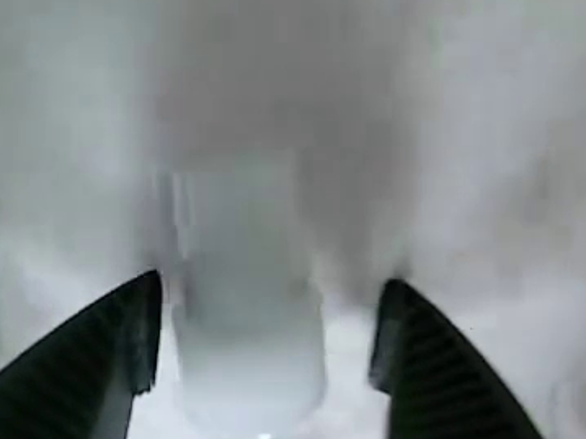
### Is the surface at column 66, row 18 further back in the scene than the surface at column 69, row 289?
no

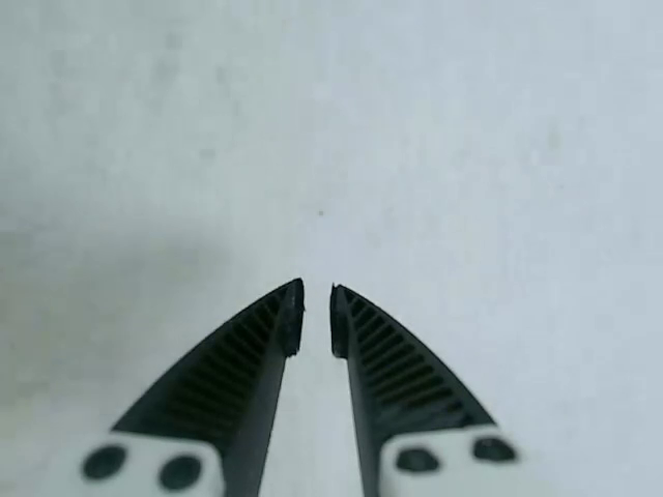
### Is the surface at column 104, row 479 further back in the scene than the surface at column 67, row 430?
no

